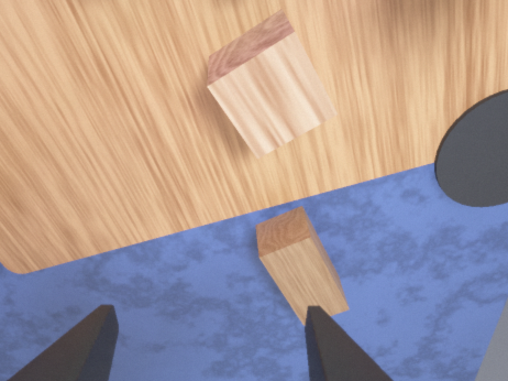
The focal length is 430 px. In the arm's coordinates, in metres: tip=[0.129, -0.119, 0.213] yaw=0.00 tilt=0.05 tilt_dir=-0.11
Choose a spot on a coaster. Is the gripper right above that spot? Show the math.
Coaster: at (505, 147)
Where the gripper would land: (214, 111)
Offset right in the image ≈ 0.197 m
Offset up in the image ≈ -0.028 m
Image right, in the arm's axes = (cos(yaw), sin(yaw)) = (cos(0.00), sin(0.00)) = (1.000, 0.000)
Image up, in the arm's axes = (-sin(yaw), cos(yaw)) = (0.000, 1.000)
Move = offset right × image right + offset up × image up = 0.197 × (1.000, 0.000) + (-0.028) × (0.000, 1.000) = (0.197, -0.028) m
New position = tip + move = (0.129, -0.119) + (0.197, -0.028) = (0.326, -0.147) m
Length of the move = √(0.197² + (-0.028)²) = 0.199 m
Lined up (within 0.02 m)? 0.199 ≥ 0.02, so no
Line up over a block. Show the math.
Block: at (268, 86)
Where the gripper would land: (214, 111)
Offset right in the image ≈ 0.028 m
Offset up in the image ≈ 0.035 m
Image right, in the arm's axes = (cos(yaw), sin(yaw)) = (cos(0.00), sin(0.00)) = (1.000, 0.000)
Image up, in the arm's axes = (-sin(yaw), cos(yaw)) = (0.000, 1.000)
Move = offset right × image right + offset up × image up = 0.028 × (1.000, 0.000) + 0.035 × (0.000, 1.000) = (0.028, 0.035) m
New position = tip + move = (0.129, -0.119) + (0.028, 0.035) = (0.157, -0.084) m
Length of the move = √(0.028² + 0.035²) = 0.045 m
Lined up to begin with (within 0.02 m)? 0.045 ≥ 0.02, so no
